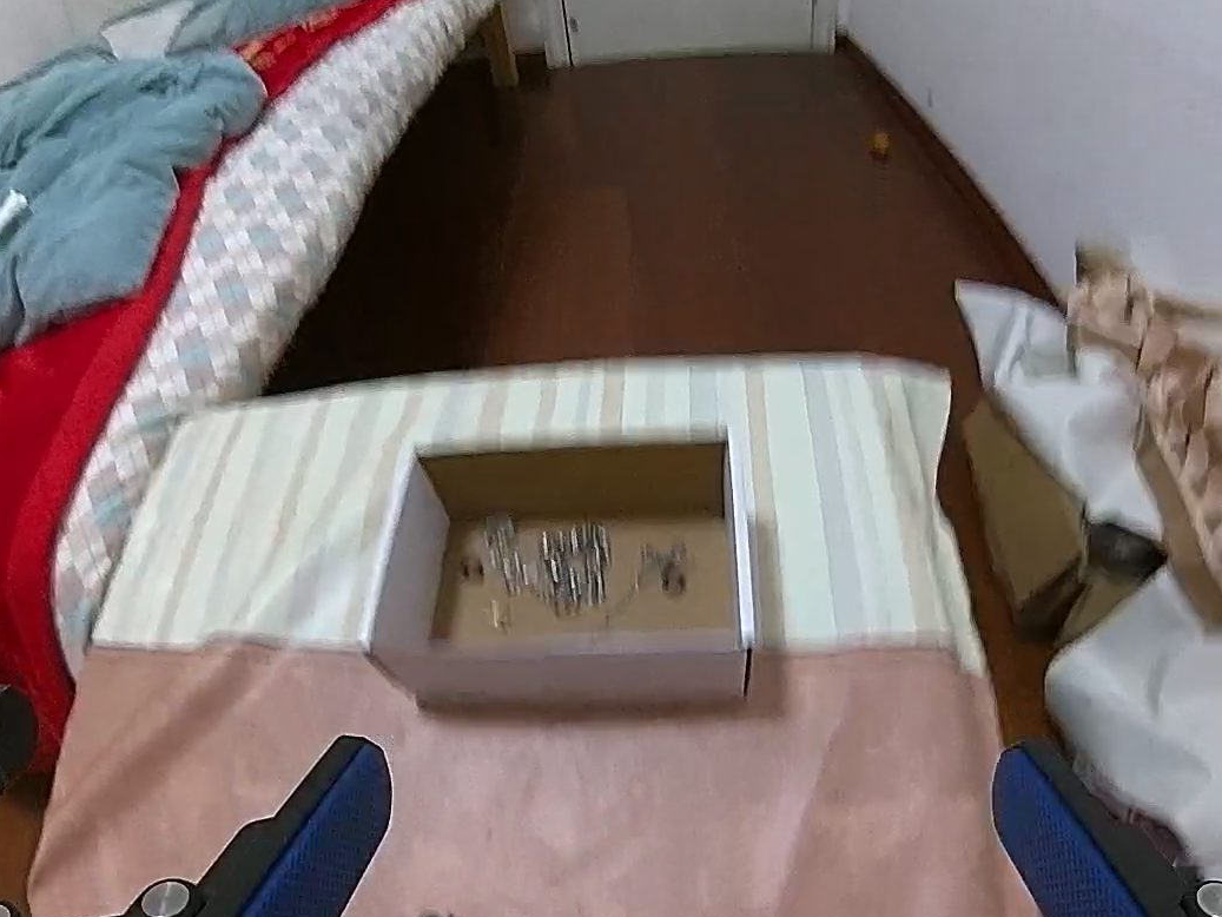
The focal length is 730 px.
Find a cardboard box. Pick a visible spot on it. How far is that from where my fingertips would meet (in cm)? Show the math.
Where the fingertips would meet: at (695, 736), depth ≈ 12.9 cm
Cardboard box: at (626, 493), depth ≈ 41.4 cm
Ahead = object depth - fingertip depth = 41.4 - 12.9 = 28.5 cm
Right of the fingertips ≈ -3.7 cm
Down from the fingertips ≈ -6.1 cm
Distance = √(ahead² + right² + down²) = √(28.5² + (-3.7)² + (-6.1)²) = 29.4 cm
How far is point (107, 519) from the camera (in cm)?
42.9
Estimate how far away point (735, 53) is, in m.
1.994
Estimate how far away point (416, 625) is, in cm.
37.5
